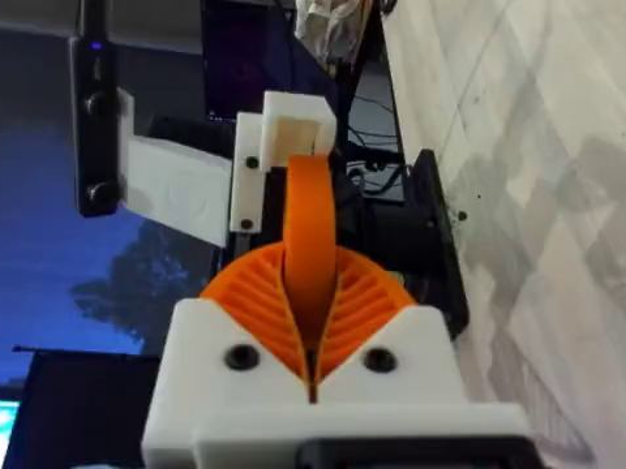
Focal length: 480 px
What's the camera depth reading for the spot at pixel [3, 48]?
2.77 m
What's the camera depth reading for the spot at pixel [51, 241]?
2.39 m
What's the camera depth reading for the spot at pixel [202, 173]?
0.31 m
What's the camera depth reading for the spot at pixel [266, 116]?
0.22 m
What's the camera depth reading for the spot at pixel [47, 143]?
2.59 m
